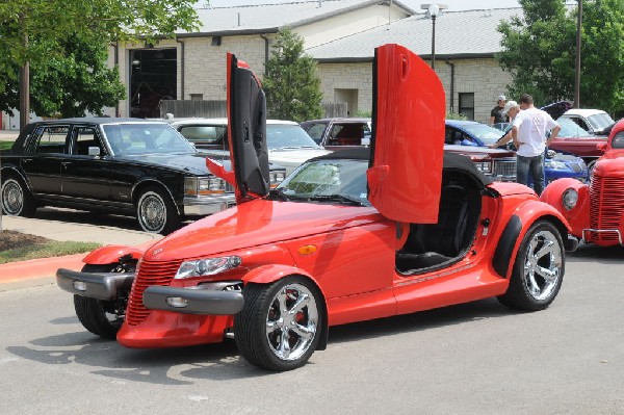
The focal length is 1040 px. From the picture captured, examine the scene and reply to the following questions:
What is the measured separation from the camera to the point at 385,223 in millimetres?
7656

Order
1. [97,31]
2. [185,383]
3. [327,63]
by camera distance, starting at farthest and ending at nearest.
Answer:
[327,63], [97,31], [185,383]

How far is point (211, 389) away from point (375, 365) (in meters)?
1.20

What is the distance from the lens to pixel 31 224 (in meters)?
14.6

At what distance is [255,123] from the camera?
8.35m

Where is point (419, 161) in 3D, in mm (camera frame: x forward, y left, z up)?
(7703, -795, 338)

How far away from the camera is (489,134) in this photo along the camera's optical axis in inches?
774

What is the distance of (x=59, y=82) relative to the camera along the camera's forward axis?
32125 millimetres

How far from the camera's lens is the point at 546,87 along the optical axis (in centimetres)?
3647

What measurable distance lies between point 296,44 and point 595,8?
36.1 ft

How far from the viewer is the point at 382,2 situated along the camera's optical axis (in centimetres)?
5103

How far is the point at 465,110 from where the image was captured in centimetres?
4128

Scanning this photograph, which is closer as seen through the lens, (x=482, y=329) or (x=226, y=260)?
(x=226, y=260)

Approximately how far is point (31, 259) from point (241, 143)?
4122 mm

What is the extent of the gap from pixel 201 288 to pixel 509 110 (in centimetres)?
1113

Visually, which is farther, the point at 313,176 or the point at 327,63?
the point at 327,63

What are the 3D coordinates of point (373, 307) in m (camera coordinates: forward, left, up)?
(7.52, -0.45, -0.72)

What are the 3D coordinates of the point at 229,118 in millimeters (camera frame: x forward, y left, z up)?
(8203, 650, 703)

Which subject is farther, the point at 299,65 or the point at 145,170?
the point at 299,65

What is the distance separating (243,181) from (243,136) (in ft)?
1.18

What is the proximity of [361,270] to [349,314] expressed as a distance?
320 mm

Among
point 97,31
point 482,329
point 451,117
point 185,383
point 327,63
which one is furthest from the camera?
point 327,63

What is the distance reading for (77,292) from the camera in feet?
24.0
